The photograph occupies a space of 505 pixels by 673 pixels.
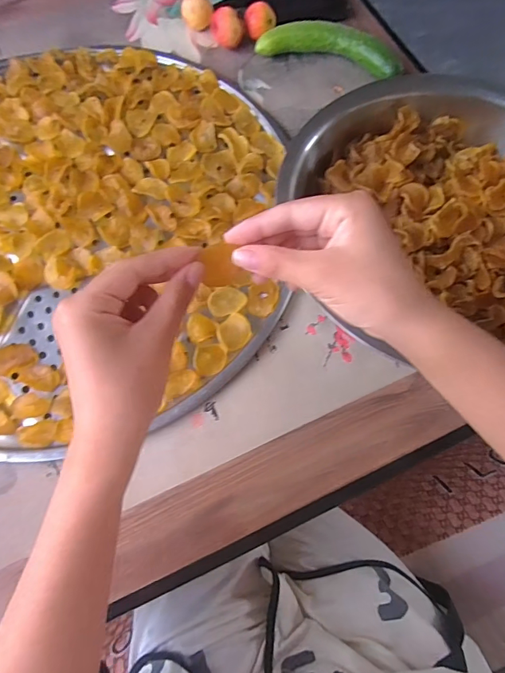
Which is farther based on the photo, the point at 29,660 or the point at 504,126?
the point at 504,126

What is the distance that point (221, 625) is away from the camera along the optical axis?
1.261 feet

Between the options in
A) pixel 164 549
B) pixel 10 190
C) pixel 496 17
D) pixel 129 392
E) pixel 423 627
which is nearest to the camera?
pixel 129 392

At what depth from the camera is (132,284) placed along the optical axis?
9.07 inches

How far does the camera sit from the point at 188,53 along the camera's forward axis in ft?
1.822

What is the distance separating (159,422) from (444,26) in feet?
6.734

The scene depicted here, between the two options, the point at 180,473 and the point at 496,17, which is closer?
the point at 180,473

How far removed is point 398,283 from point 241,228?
0.323 ft

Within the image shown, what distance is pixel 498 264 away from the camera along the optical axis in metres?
0.366

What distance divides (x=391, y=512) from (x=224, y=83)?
61.7 centimetres

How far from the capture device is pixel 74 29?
0.569 m

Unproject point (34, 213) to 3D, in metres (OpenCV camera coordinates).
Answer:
(-0.235, -0.132, 0.451)

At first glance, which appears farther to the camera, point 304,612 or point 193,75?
point 193,75

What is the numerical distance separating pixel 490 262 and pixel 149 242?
33.3 cm

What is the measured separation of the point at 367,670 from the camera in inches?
13.74

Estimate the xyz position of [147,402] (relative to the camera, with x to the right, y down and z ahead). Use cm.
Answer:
(-5.7, 3.6, 22.3)

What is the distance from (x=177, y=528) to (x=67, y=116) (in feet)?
1.561

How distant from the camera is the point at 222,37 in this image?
21.14 inches

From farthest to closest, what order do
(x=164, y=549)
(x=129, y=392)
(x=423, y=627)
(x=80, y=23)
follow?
(x=80, y=23) → (x=423, y=627) → (x=164, y=549) → (x=129, y=392)

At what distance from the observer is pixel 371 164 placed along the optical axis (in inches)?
15.71

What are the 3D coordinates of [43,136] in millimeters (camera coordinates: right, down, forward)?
(-244, -234, 491)

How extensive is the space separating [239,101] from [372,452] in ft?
1.420

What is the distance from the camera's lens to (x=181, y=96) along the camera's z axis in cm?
50.8
